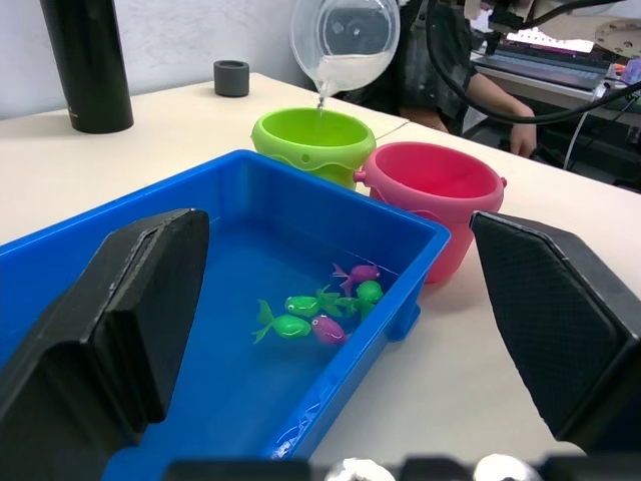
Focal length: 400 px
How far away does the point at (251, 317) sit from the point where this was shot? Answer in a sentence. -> Along the camera's viewing axis, the point at (251, 317) is 27.8 centimetres out.
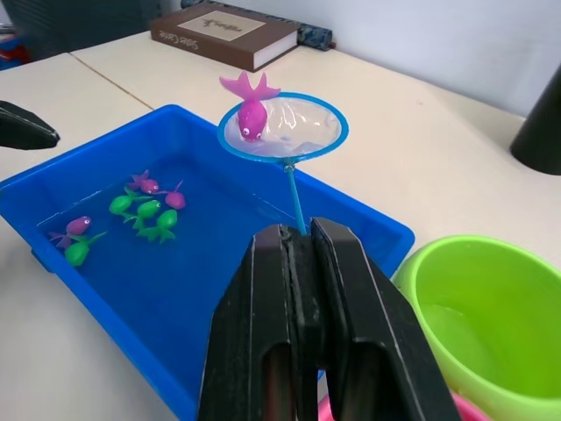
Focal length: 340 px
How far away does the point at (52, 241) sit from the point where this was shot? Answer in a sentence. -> Along the camera's viewing axis, the point at (52, 241) is 30.7 centimetres out.
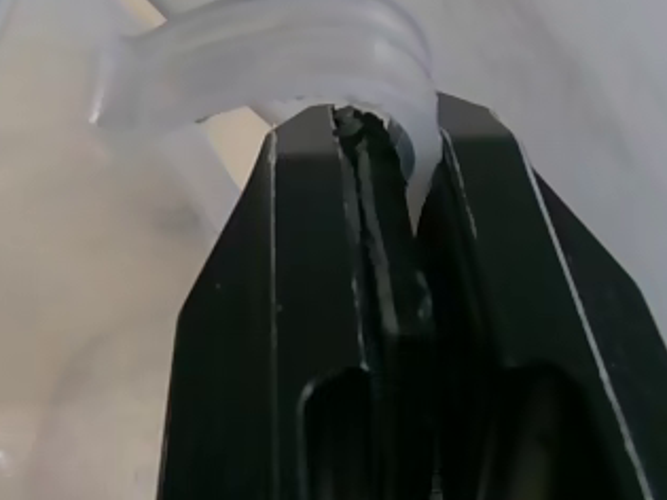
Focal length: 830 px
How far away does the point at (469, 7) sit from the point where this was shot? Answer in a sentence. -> Along the camera's viewing axis, the point at (469, 7) is 63.9 centimetres out.
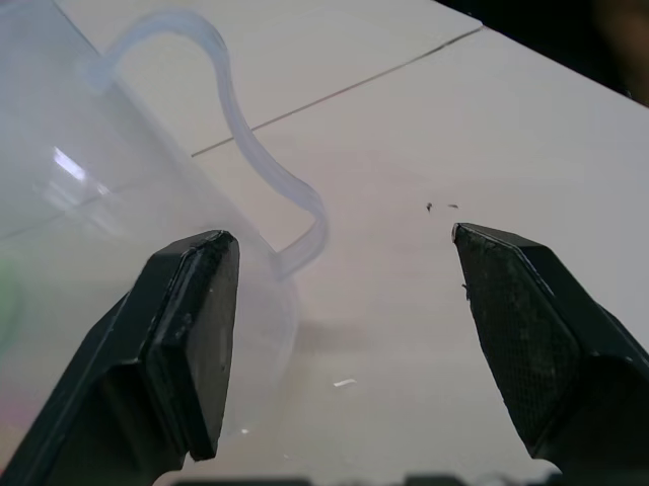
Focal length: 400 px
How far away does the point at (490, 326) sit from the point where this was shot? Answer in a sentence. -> Along the camera's viewing axis, the point at (490, 326) is 8.1 centimetres out.
